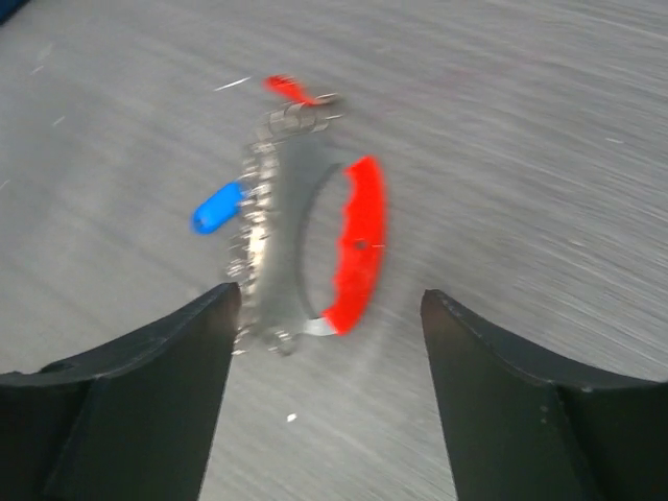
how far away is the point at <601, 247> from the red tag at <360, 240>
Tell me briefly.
Estimated: 5.5 inches.
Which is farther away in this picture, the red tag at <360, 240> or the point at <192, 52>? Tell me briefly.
The point at <192, 52> lies farther out.
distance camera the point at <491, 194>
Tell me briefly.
Looks like 9.8 inches.
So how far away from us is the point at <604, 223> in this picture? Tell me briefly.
9.2 inches from the camera.
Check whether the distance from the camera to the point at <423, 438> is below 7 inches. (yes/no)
No.
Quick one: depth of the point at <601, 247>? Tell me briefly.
That's 9.1 inches.
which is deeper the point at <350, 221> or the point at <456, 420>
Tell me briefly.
The point at <350, 221>, I'd say.
